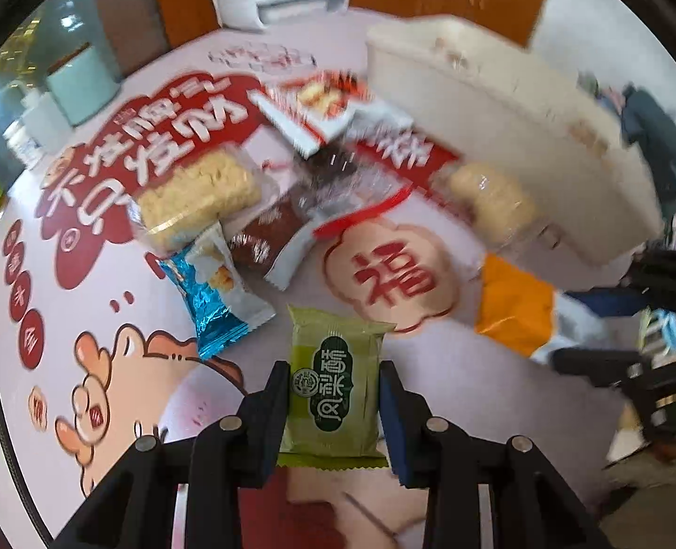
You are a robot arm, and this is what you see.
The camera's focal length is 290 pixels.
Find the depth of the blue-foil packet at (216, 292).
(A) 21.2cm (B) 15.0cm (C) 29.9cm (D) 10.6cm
B

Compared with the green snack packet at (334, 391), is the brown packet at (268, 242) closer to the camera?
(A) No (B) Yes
A

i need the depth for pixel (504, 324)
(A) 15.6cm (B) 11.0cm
B

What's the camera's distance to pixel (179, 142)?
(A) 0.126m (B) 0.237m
B

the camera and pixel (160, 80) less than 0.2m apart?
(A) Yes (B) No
B

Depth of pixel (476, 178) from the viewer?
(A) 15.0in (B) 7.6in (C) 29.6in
B

